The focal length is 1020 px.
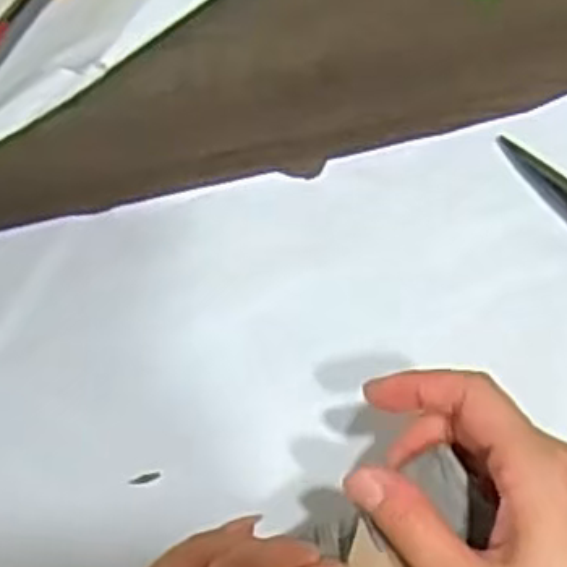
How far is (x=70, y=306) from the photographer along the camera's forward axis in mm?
507

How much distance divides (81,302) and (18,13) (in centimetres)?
19.7

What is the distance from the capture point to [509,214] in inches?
19.69

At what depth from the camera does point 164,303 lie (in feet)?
1.639

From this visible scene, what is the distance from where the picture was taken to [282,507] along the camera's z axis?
0.437m

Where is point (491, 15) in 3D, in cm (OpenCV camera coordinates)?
(11.7, -15.0, 57.9)

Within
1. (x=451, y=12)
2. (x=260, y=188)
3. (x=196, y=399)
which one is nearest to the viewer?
(x=196, y=399)

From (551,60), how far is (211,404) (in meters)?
0.265

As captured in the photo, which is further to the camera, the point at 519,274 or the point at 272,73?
the point at 272,73

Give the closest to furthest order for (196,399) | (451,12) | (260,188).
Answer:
(196,399) → (260,188) → (451,12)

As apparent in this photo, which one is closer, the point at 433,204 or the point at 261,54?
the point at 433,204

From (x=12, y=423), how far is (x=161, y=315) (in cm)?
8.4

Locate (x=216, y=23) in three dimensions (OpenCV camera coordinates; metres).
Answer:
(-0.037, -0.144, 0.589)

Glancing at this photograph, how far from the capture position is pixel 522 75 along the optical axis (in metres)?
0.554

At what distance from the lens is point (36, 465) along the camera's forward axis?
463mm

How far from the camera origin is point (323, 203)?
517 millimetres

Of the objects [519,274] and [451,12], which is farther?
[451,12]

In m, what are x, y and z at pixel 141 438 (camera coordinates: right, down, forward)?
(-0.064, 0.070, 0.464)

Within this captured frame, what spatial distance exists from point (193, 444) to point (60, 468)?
2.35 inches

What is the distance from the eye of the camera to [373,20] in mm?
585

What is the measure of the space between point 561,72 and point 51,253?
0.283 meters

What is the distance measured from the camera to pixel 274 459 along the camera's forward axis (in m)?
0.451

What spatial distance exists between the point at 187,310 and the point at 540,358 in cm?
16.9
